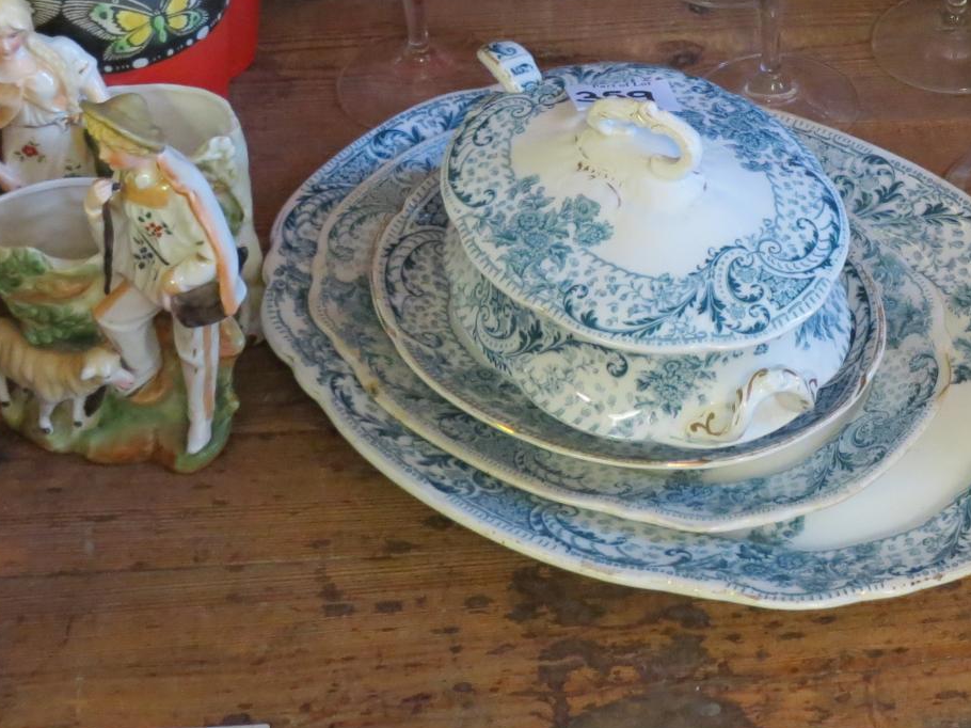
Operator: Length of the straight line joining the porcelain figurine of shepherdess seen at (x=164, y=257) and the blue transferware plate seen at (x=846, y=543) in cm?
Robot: 26.9
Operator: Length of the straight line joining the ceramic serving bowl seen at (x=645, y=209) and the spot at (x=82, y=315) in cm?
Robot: 21.7
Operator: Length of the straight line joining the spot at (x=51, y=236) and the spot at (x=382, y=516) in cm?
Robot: 16.4
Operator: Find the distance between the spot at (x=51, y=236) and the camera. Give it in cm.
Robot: 113.2
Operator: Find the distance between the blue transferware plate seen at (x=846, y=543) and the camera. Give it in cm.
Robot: 109.9
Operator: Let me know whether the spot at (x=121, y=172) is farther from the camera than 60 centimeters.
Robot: yes
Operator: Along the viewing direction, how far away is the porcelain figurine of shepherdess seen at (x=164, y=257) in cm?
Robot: 108.1
